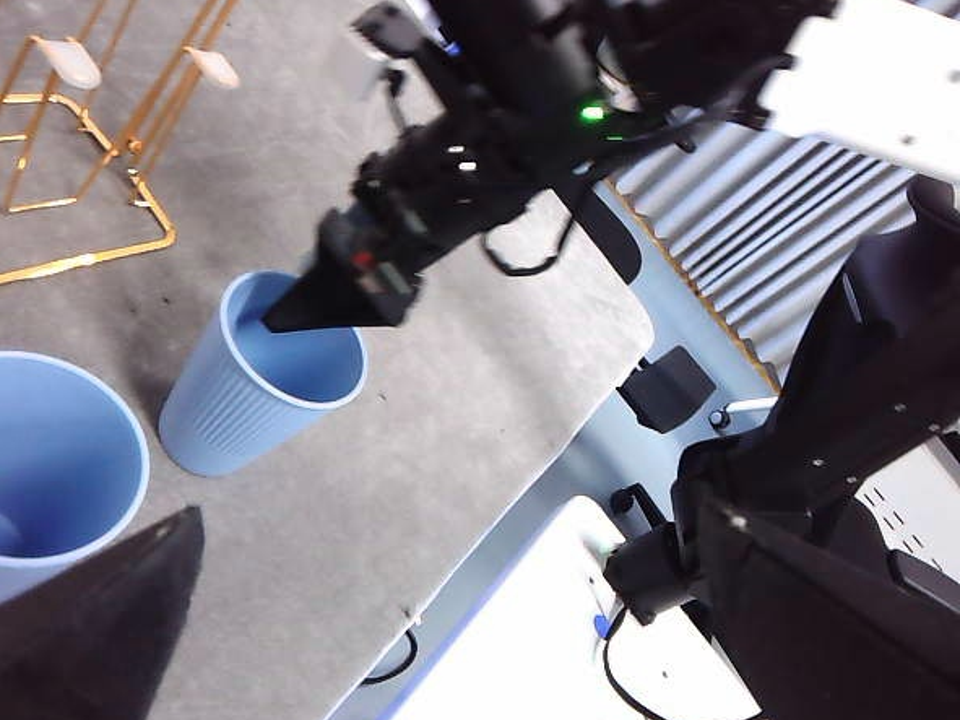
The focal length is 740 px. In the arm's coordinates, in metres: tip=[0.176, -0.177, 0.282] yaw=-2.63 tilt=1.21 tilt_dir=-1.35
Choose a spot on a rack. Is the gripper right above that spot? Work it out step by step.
Rack: pixel (54, 203)
Going straight down, the gripper lands: below the picture
Gap right in the picture ≈ -0.111 m
Gap up in the picture ≈ 0.323 m
Picture right, in the arm's axes = (cos(yaw), sin(yaw)) = (cos(-2.63), sin(-2.63)) = (-0.872, -0.490)
Picture up, in the arm's axes = (-sin(yaw), cos(yaw)) = (0.490, -0.872)
Move = gap right * picture right + gap up * picture up = -0.111 * (-0.872, -0.490) + 0.323 * (0.490, -0.872) = (0.255, -0.227) m
Target = tip + move = (0.176, -0.177) + (0.255, -0.227) = (0.431, -0.404) m
Distance to move = sqrt(0.255^2 + (-0.227)^2) = 0.341 m
Lined up (within 0.02 m)? 0.341 >= 0.02, so no
